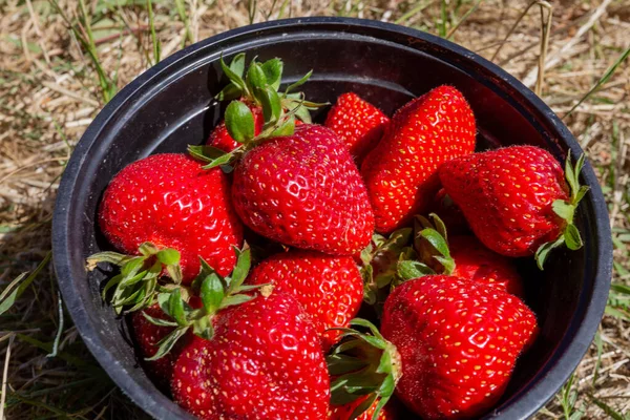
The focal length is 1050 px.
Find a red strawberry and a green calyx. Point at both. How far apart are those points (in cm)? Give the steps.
Red strawberry: pixel (416, 154), depth ≈ 31.6 cm
Green calyx: pixel (261, 99), depth ≈ 30.9 cm
Offset across the image ≈ 4.9 cm
Depth offset = 31.6 − 30.9 = 0.7 cm
Straight-line distance = √(offset across the image² + depth offset²) = √(4.9² + 0.7²) = 4.9 cm
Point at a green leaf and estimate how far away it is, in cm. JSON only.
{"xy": [240, 269], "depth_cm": 28.0}
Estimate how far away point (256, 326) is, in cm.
26.8
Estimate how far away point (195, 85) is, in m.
0.329
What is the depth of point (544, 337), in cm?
29.1
